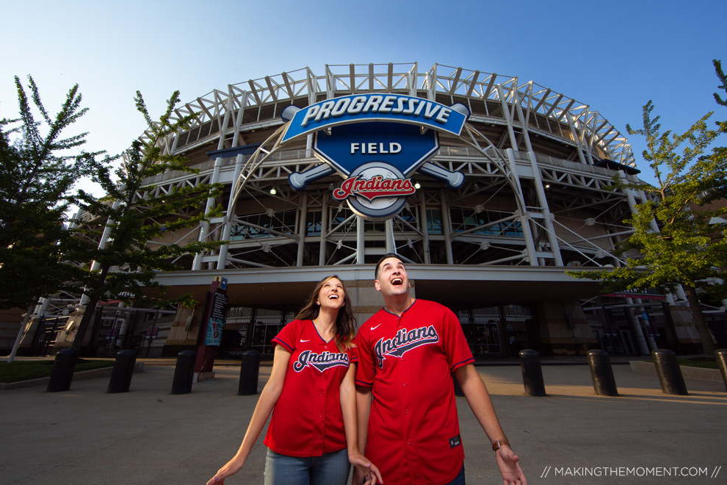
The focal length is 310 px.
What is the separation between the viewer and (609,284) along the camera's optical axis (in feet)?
42.9

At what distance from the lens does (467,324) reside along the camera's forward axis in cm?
2380

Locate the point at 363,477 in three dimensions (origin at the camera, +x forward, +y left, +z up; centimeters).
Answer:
(185, 0, -138)

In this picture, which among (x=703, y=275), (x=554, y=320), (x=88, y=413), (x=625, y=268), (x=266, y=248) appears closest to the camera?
(x=88, y=413)

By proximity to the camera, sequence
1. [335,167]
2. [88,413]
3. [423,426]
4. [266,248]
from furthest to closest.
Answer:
[266,248] → [335,167] → [88,413] → [423,426]

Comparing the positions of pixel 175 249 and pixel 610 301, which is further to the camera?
pixel 610 301

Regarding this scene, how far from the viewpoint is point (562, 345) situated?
65.4 ft

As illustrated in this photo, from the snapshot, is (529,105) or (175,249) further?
(529,105)

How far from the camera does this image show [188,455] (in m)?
3.77

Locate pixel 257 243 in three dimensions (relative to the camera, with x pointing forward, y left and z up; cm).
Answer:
(2449, 832, -8)

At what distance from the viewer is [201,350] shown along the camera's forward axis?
10.0 metres

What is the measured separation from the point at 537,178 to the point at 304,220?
56.5ft

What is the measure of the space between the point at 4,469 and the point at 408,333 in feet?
15.7

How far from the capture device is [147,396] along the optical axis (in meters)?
7.74

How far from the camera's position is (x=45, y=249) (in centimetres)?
1167

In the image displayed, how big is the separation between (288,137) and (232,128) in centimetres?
1483

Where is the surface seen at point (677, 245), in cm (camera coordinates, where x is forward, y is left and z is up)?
(1117, -1111, -11)

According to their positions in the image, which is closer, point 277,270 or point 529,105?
point 277,270

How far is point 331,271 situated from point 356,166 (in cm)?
599

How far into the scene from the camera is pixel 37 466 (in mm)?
3460

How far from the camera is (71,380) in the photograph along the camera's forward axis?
914 cm

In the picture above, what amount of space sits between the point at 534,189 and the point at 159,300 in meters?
25.7

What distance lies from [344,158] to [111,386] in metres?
13.4
